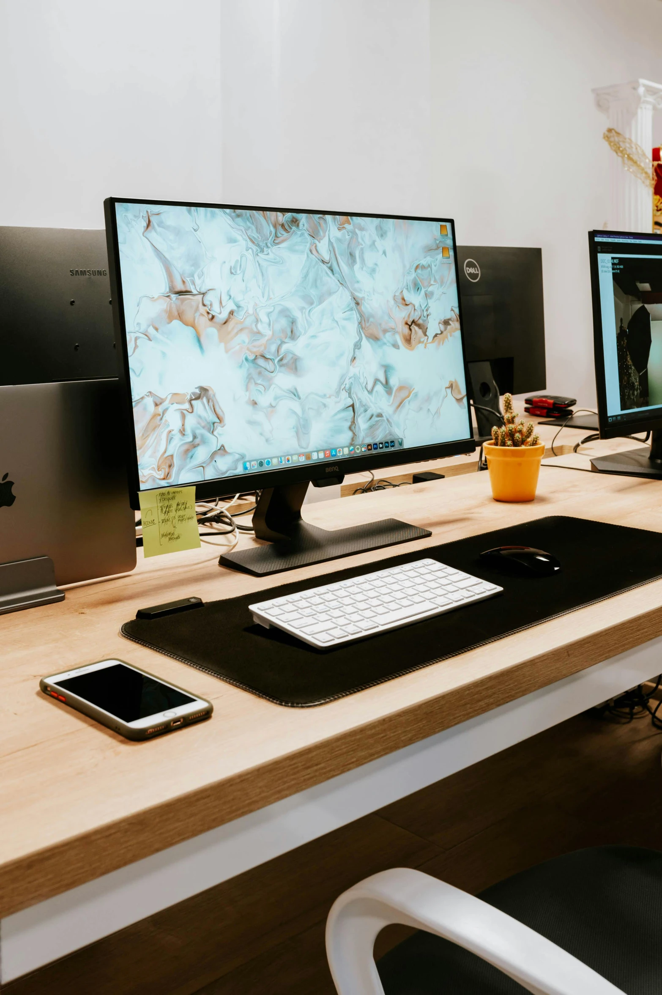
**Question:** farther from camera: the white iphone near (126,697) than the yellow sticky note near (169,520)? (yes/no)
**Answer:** No

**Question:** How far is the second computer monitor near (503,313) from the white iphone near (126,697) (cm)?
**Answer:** 150

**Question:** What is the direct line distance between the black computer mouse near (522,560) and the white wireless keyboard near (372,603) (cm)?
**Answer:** 21

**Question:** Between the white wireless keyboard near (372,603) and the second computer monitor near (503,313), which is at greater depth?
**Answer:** second computer monitor

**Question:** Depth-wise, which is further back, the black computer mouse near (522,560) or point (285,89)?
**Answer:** point (285,89)

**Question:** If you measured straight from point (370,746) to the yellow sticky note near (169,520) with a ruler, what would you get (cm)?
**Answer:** 41

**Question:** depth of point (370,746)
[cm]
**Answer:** 110

